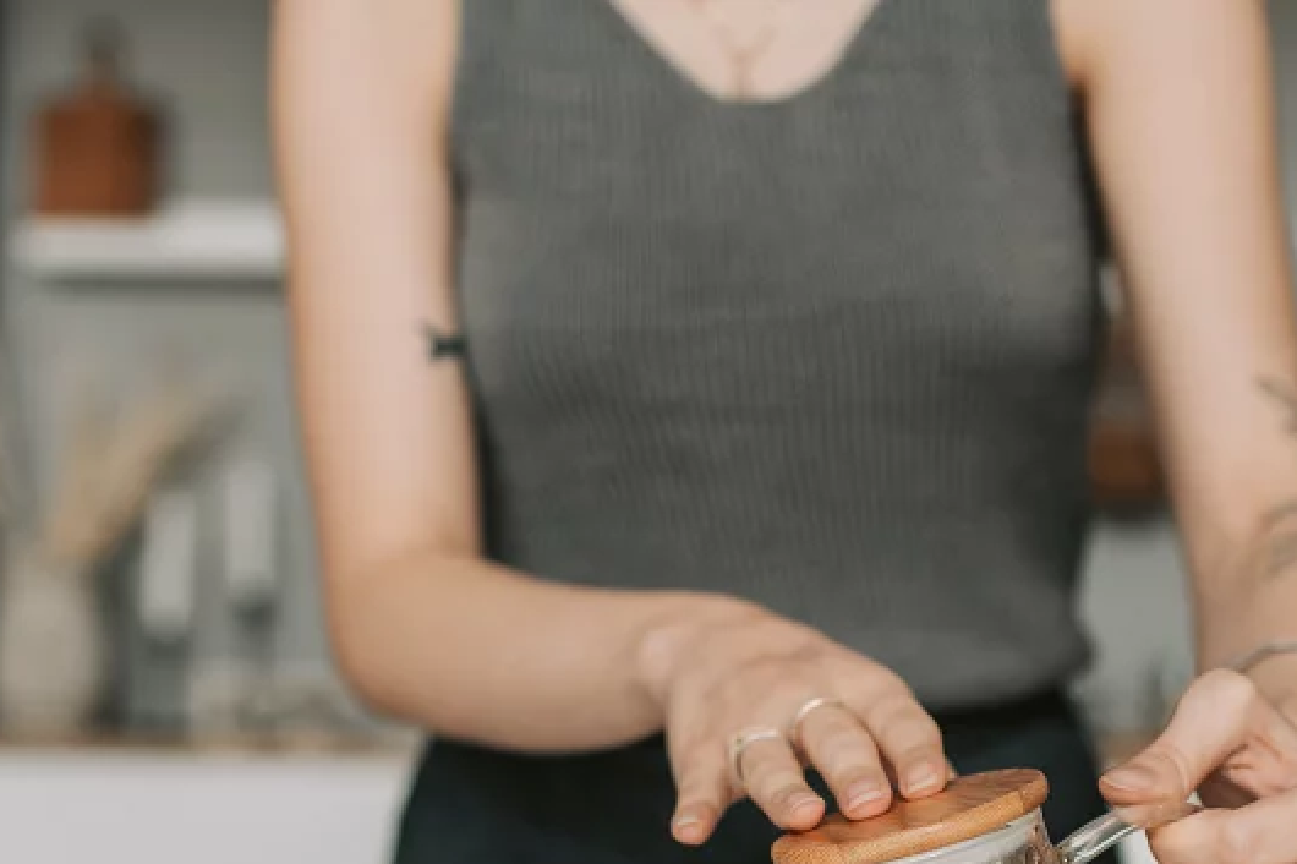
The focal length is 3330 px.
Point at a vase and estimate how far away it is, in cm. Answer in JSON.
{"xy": [42, 647], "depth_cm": 331.5}
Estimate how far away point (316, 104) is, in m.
1.34
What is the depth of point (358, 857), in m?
3.03
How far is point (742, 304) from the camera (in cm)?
134.5
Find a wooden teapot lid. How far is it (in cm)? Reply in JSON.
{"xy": [914, 826], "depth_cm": 80.8}
